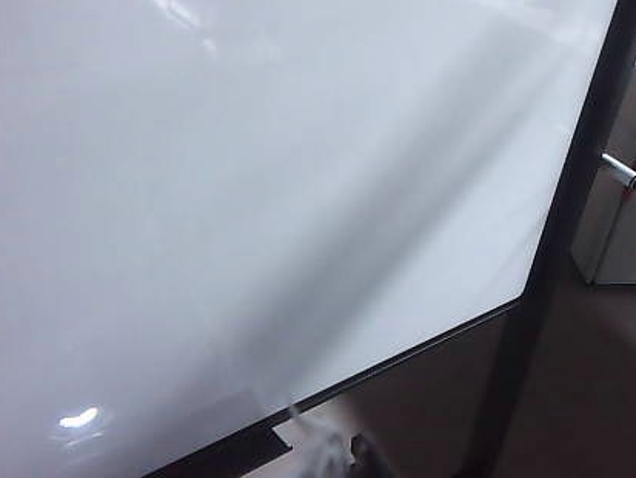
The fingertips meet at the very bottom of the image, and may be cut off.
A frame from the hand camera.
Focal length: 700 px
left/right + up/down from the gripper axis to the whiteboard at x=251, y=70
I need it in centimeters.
left by 8.9 centimeters; down by 6.2 centimeters

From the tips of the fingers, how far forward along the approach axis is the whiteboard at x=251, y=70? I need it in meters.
0.328 meters

